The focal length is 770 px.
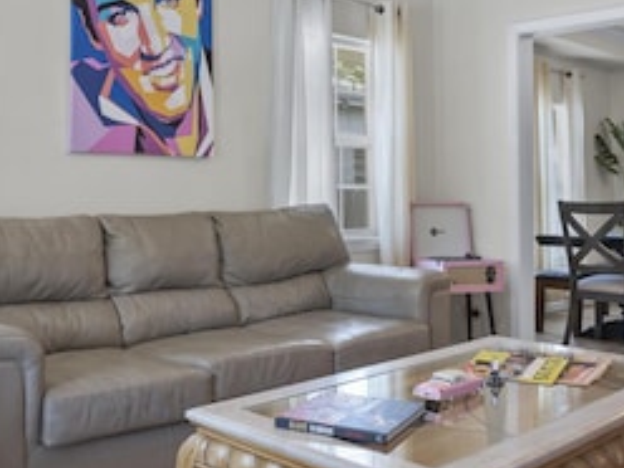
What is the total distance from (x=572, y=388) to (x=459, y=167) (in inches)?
125

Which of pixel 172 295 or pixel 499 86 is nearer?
pixel 172 295

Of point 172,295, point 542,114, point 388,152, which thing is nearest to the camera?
point 172,295

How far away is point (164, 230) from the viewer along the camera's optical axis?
3433 mm

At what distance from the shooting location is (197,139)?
3851 millimetres

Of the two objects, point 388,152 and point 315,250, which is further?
point 388,152

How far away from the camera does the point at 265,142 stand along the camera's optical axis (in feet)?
13.8

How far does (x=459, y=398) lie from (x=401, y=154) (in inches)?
115

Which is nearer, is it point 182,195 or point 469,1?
point 182,195

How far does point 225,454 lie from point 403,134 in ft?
10.8

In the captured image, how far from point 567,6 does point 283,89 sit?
1.81m

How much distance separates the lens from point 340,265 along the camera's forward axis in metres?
4.04

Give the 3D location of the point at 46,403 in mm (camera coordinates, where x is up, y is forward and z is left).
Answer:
(-501, 2278, 785)

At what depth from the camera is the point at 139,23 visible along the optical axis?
3.62 meters

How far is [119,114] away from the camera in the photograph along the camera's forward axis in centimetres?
357

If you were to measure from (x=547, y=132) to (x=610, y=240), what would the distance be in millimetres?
2074

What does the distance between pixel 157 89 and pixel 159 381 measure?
1.68m

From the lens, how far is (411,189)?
192 inches

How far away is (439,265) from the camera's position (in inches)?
185

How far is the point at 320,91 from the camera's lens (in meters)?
4.38

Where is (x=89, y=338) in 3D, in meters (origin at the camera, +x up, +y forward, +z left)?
(-0.40, 2.96, 0.86)

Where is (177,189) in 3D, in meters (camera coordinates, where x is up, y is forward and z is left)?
(0.22, 3.83, 0.67)

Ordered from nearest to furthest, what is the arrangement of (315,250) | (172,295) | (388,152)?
1. (172,295)
2. (315,250)
3. (388,152)
